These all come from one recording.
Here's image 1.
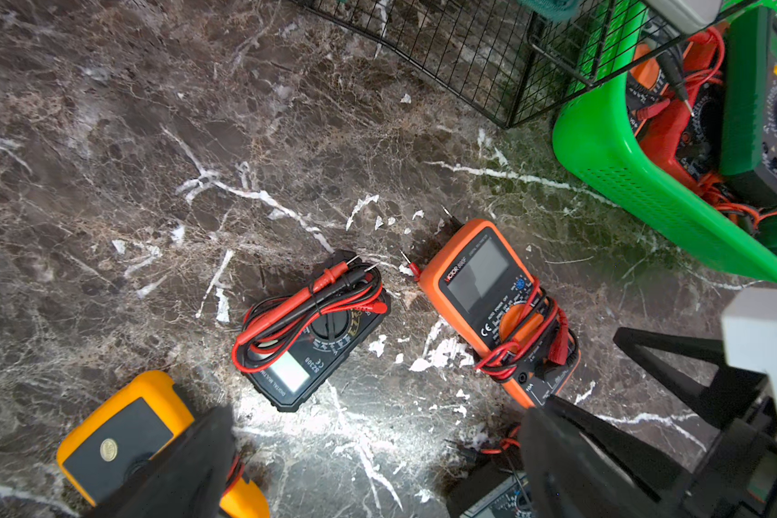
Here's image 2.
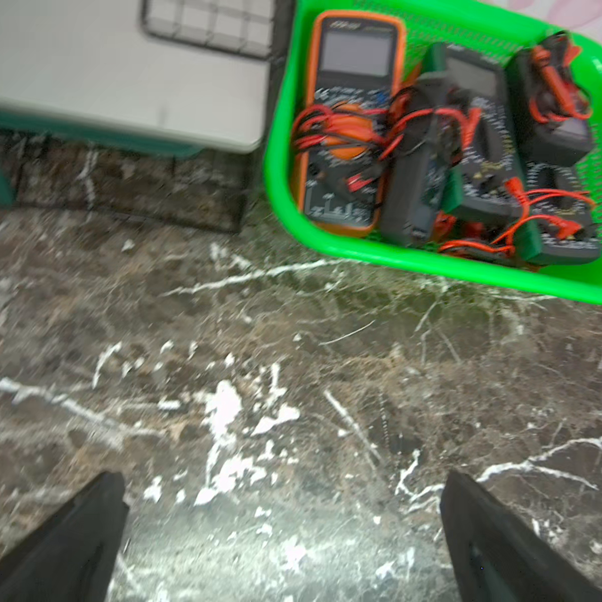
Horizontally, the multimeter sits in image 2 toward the right.
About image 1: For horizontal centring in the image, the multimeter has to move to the right.
